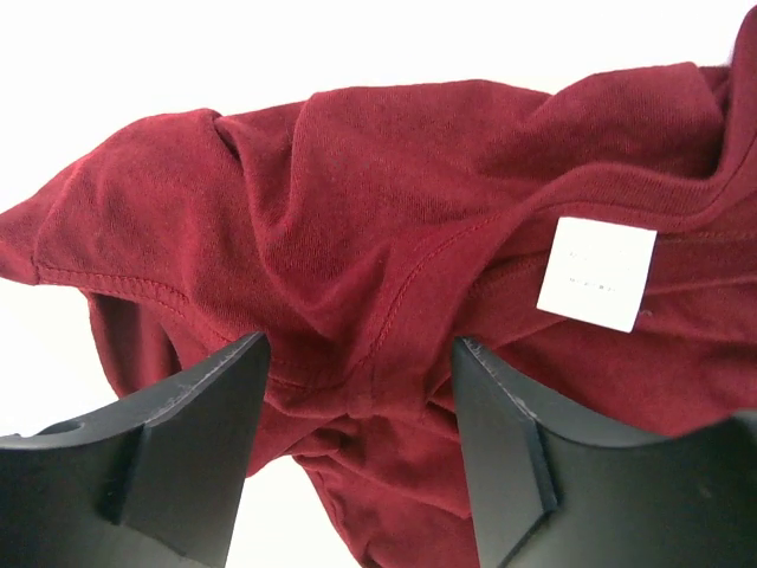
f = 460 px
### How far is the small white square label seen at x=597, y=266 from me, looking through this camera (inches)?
That's 5.8 in.

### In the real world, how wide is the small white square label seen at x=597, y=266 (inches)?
That'd be about 1.2 in.

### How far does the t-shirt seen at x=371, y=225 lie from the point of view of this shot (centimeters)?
Estimated at 14.7 cm.

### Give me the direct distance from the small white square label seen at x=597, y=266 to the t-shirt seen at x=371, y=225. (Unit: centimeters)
Roughly 7.4 cm in a straight line.

